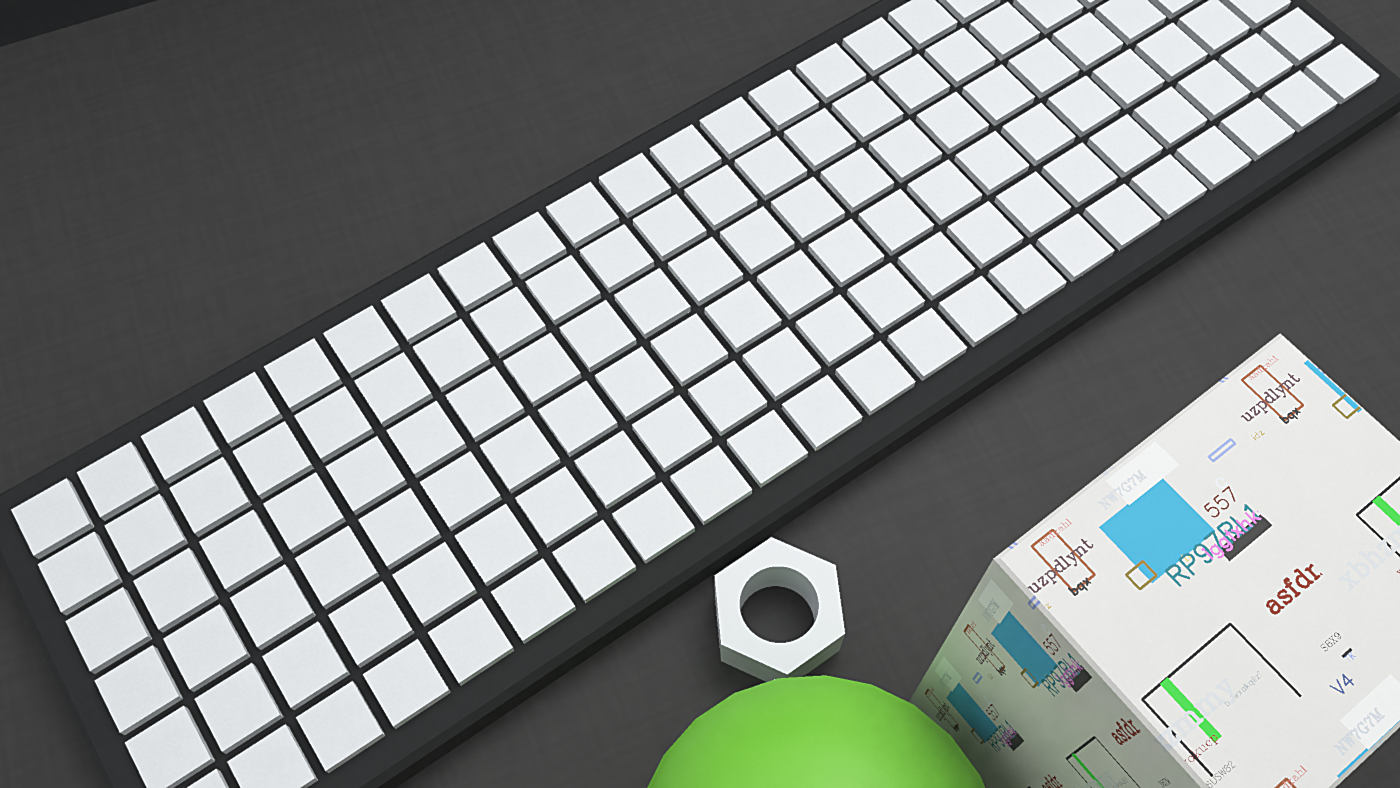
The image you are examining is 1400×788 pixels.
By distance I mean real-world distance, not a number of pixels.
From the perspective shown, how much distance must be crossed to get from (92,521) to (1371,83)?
1.340ft

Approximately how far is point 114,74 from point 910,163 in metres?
0.270

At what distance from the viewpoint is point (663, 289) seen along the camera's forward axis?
0.377m

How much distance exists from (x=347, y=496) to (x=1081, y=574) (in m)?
0.203

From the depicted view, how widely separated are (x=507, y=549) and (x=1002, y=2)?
24.6 cm

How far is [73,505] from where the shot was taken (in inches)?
13.74

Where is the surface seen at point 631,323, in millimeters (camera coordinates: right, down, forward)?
(-20, -21, 376)

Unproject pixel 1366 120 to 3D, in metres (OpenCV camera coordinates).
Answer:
(0.211, -0.087, 0.407)

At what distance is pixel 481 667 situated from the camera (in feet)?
1.076

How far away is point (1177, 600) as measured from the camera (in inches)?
8.95

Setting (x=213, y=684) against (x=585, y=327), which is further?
(x=585, y=327)

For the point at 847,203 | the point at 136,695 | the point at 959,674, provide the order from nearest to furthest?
1. the point at 959,674
2. the point at 136,695
3. the point at 847,203

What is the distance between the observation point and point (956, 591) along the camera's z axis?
353 mm

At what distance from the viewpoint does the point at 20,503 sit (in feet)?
1.157

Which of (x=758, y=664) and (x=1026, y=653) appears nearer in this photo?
(x=1026, y=653)

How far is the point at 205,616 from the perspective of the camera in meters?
0.335

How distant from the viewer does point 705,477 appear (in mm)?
351

